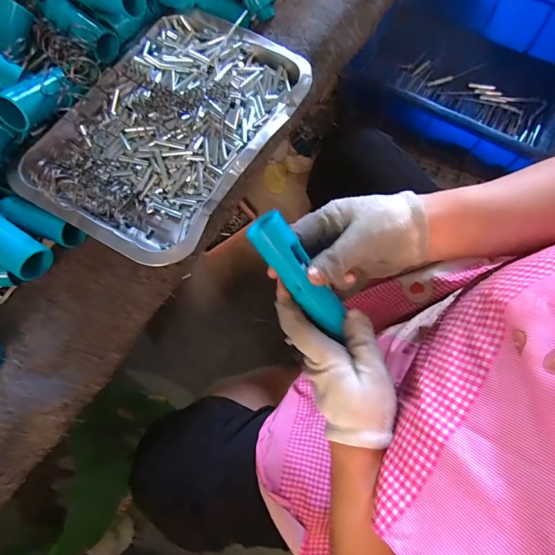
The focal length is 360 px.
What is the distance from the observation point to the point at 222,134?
332mm

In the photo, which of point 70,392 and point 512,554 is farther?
point 70,392

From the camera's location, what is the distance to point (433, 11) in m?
0.708

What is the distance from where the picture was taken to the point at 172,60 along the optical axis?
34.8cm

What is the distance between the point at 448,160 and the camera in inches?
27.89

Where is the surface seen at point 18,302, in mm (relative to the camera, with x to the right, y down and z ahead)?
(-218, 21, 311)

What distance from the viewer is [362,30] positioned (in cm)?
43.3

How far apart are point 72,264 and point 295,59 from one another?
28.4 centimetres

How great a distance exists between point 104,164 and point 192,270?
592 millimetres

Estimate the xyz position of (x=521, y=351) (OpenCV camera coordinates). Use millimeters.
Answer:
(141, 43, 200)

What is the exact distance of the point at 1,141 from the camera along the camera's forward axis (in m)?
0.310

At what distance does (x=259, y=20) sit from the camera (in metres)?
0.414

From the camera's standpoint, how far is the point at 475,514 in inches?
7.28

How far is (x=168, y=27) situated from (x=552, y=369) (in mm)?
444

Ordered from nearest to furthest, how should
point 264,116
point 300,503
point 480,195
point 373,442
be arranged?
point 373,442 → point 480,195 → point 264,116 → point 300,503

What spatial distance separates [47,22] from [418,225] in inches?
14.93

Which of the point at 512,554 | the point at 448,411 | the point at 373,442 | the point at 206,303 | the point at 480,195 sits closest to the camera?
the point at 512,554

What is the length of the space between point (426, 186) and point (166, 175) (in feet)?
1.246

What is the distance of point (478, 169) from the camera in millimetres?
689

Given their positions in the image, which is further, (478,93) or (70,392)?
(478,93)

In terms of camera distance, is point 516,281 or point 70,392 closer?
point 516,281

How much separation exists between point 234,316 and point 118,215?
0.626 metres

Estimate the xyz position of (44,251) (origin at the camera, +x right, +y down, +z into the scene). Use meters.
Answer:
(-0.185, -0.021, 0.293)
